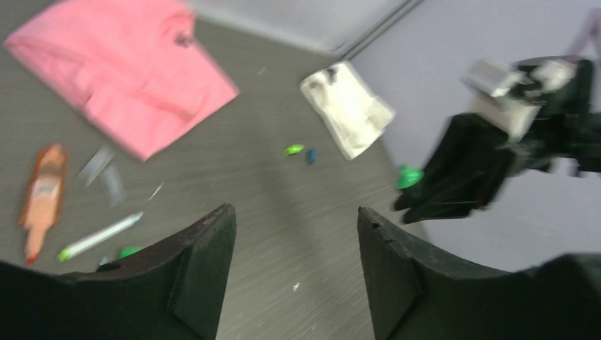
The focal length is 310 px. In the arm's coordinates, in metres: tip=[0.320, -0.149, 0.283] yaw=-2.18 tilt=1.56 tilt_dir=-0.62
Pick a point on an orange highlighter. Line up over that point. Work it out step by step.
Orange highlighter: at (45, 195)
Going straight down, the gripper lands at: (133, 315)
Gap right in the image ≈ -0.115 m
Gap up in the image ≈ 0.083 m
Image right, in the arm's axes = (cos(yaw), sin(yaw)) = (cos(-2.18), sin(-2.18)) = (-0.572, -0.820)
Image up, in the arm's axes = (-sin(yaw), cos(yaw)) = (0.820, -0.572)
Move = gap right × image right + gap up × image up = -0.115 × (-0.572, -0.820) + 0.083 × (0.820, -0.572) = (0.134, 0.047) m
Goal = tip + move = (0.320, -0.149) + (0.134, 0.047) = (0.454, -0.102) m
Length of the move = √(0.134² + 0.047²) = 0.142 m
Lined up already (within 0.02 m)? 0.142 ≥ 0.02, so no
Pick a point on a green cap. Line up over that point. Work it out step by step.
Green cap: at (412, 175)
Going straight down, the gripper lands at: (133, 315)
Gap right in the image ≈ 0.154 m
Gap up in the image ≈ 0.106 m
Image right, in the arm's axes = (cos(yaw), sin(yaw)) = (cos(-2.18), sin(-2.18)) = (-0.572, -0.820)
Image up, in the arm's axes = (-sin(yaw), cos(yaw)) = (0.820, -0.572)
Move = gap right × image right + gap up × image up = 0.154 × (-0.572, -0.820) + 0.106 × (0.820, -0.572) = (-0.001, -0.187) m
Goal = tip + move = (0.320, -0.149) + (-0.001, -0.187) = (0.319, -0.336) m
Length of the move = √((-0.001)² + (-0.187)²) = 0.187 m
Lined up already (within 0.02 m)? 0.187 ≥ 0.02, so no
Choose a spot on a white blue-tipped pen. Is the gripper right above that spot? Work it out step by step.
White blue-tipped pen: at (76, 248)
Going straight down, the gripper lands at: (133, 315)
Gap right in the image ≈ -0.072 m
Gap up in the image ≈ 0.046 m
Image right, in the arm's axes = (cos(yaw), sin(yaw)) = (cos(-2.18), sin(-2.18)) = (-0.572, -0.820)
Image up, in the arm's axes = (-sin(yaw), cos(yaw)) = (0.820, -0.572)
Move = gap right × image right + gap up × image up = -0.072 × (-0.572, -0.820) + 0.046 × (0.820, -0.572) = (0.079, 0.033) m
Goal = tip + move = (0.320, -0.149) + (0.079, 0.033) = (0.399, -0.116) m
Length of the move = √(0.079² + 0.033²) = 0.086 m
Lined up (within 0.02 m)? 0.086 ≥ 0.02, so no
